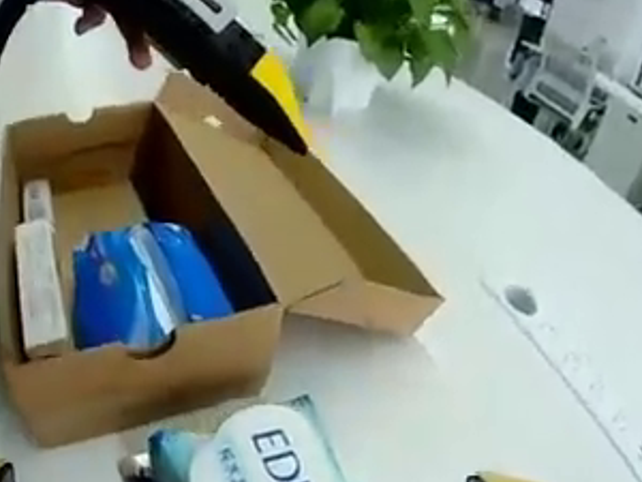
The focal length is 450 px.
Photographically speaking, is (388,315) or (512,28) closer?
(388,315)

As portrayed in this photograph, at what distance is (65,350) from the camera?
0.223 metres

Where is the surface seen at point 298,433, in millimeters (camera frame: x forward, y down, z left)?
(217, 99, 9)

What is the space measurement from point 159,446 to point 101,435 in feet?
0.226

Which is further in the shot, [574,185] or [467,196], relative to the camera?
[574,185]

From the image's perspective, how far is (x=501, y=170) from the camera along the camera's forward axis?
717mm

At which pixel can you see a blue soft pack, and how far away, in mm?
(150,283), 270 mm

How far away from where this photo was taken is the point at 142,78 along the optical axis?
701mm

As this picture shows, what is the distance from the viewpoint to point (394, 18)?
607 mm

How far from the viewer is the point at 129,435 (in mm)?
247

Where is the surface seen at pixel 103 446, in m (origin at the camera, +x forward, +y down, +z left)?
(0.235, 0.128, 0.131)

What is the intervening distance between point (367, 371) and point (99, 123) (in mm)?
339

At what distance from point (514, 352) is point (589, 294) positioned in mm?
197

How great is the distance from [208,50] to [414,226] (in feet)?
1.213

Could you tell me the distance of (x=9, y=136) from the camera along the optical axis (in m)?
0.341

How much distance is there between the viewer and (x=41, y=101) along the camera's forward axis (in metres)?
0.577

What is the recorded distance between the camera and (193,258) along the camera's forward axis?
303 millimetres

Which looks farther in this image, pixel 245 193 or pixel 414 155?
pixel 414 155
